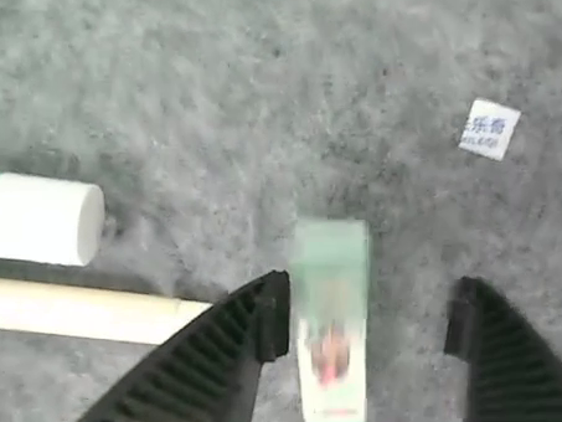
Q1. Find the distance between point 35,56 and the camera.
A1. About 5.6 inches from the camera.

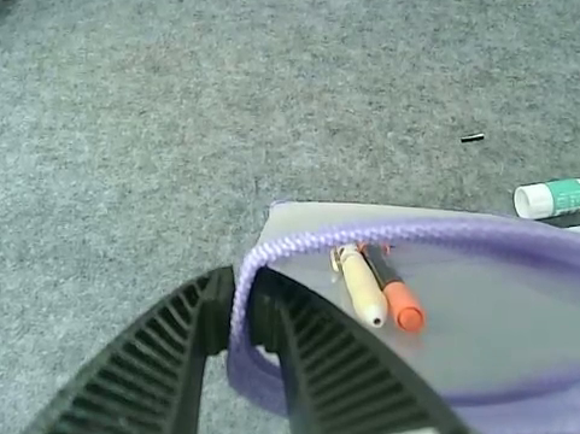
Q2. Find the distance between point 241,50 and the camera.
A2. About 11.3 inches from the camera.

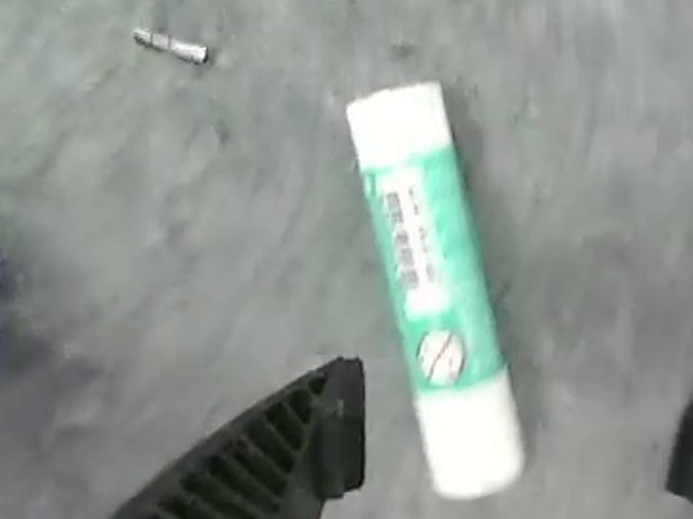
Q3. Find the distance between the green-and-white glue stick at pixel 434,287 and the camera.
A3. About 7.4 inches from the camera.

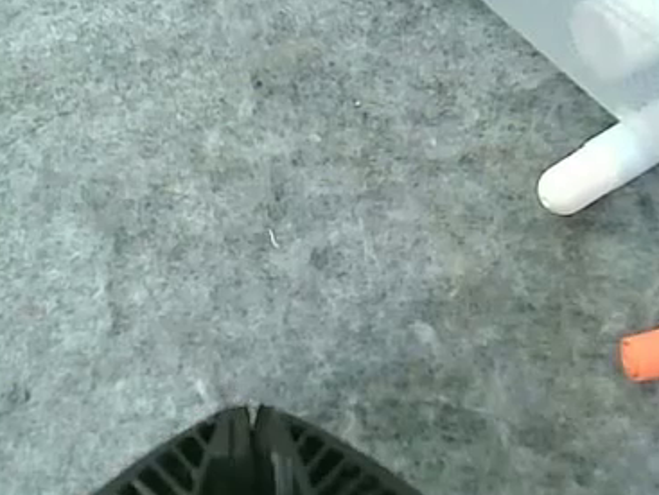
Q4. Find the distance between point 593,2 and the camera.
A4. About 7.0 inches from the camera.

